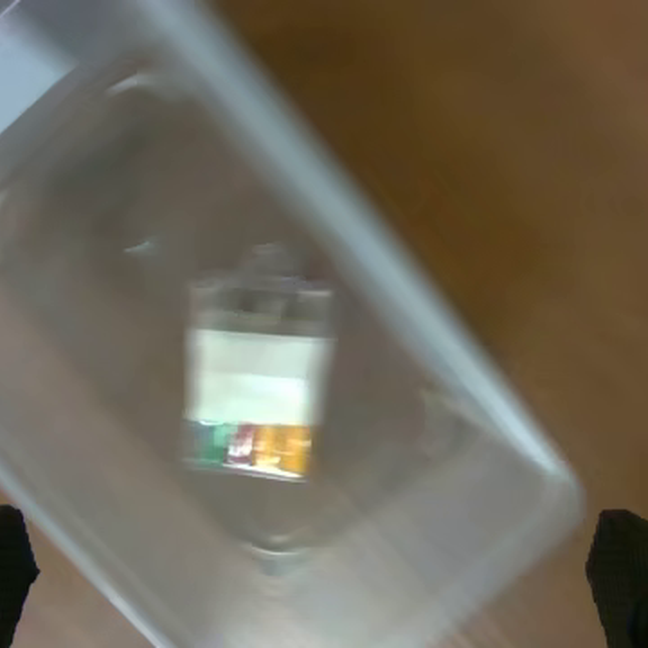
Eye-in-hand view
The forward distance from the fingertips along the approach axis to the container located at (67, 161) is 26.3cm.
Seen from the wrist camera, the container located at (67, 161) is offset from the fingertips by 13.5cm to the left.
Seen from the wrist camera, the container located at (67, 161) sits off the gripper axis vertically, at 1.8cm up.
